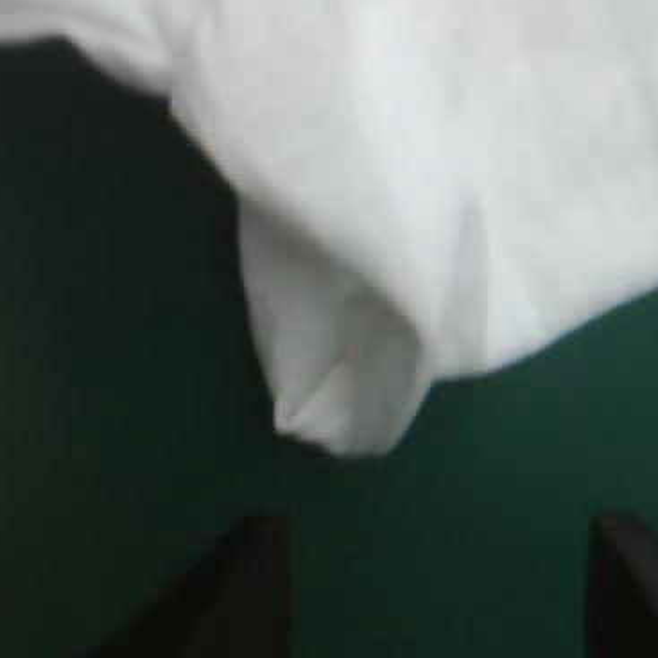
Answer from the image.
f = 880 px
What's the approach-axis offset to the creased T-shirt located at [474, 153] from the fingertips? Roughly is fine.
0.04 m.
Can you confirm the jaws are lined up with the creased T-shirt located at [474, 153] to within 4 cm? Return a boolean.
False
